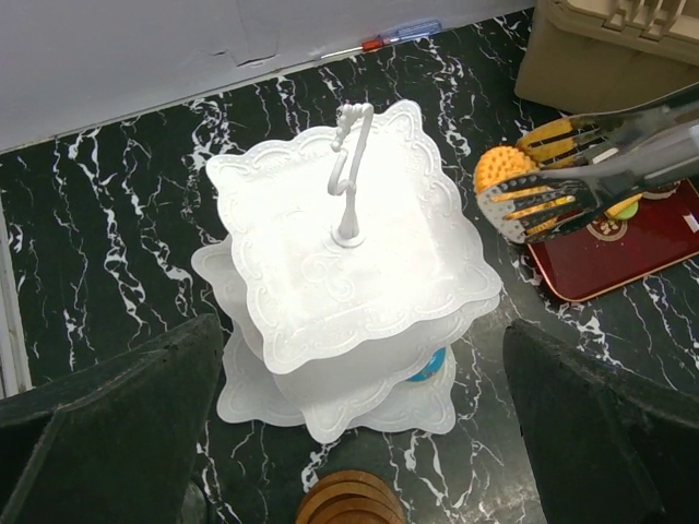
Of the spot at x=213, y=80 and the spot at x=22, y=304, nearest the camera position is the spot at x=22, y=304.
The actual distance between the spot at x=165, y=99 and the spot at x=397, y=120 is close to 0.45 m.
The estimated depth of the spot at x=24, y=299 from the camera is 0.55 m.
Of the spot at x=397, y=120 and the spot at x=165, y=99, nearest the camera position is the spot at x=397, y=120.
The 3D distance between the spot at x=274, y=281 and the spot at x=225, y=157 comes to 0.09 m.
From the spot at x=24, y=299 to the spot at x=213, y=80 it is 0.36 m.
